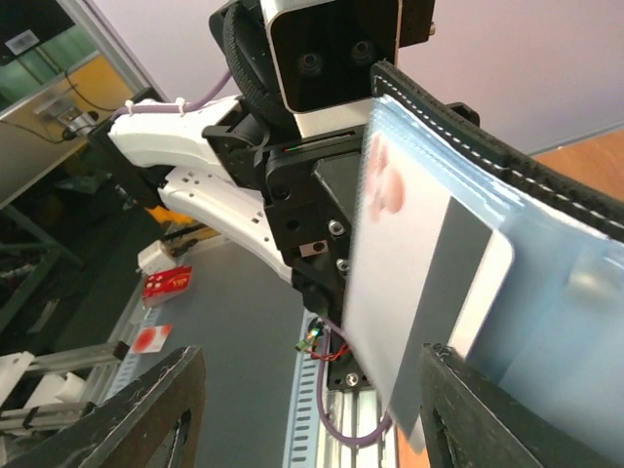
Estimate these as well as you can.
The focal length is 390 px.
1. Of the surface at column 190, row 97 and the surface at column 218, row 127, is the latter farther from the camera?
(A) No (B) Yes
A
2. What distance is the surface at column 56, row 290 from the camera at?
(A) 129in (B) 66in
A
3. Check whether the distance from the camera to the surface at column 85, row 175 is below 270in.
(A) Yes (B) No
A
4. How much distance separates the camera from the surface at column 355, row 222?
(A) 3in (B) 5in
B
